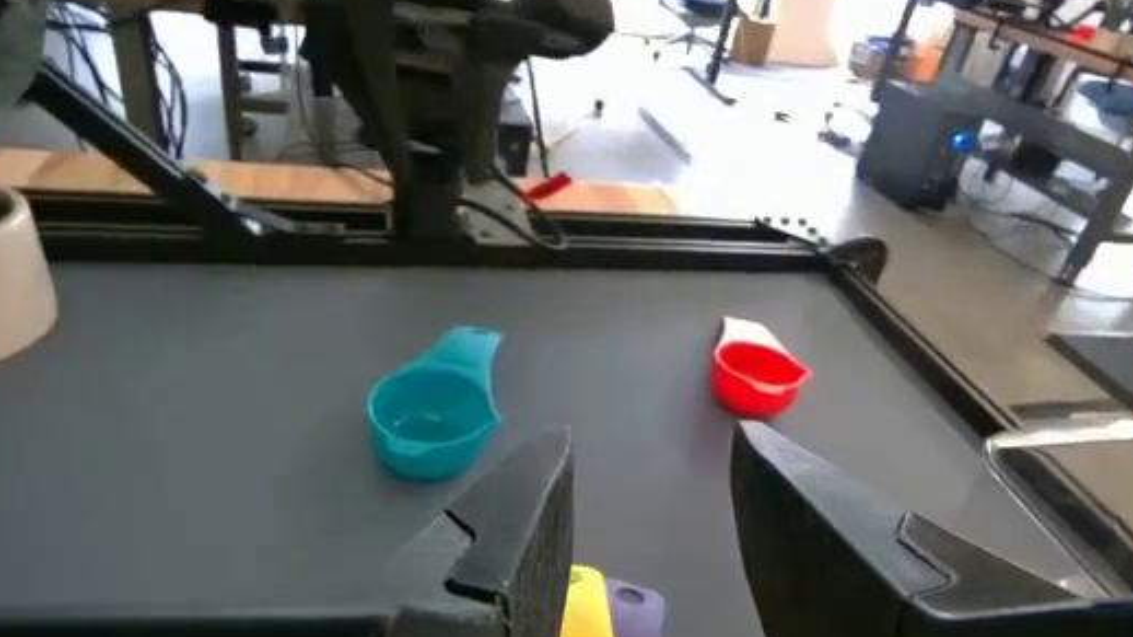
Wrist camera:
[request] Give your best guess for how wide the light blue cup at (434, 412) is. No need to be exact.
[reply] approx. 7 centimetres
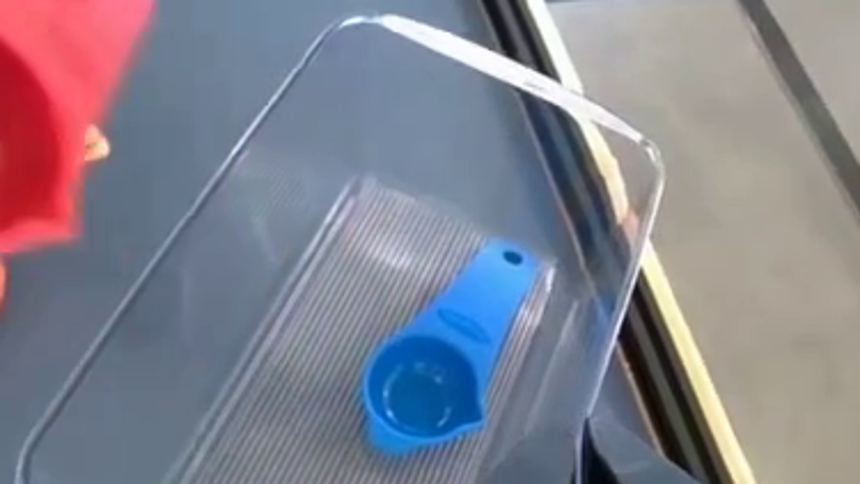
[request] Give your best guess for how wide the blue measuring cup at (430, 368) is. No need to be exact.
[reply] approx. 4 centimetres
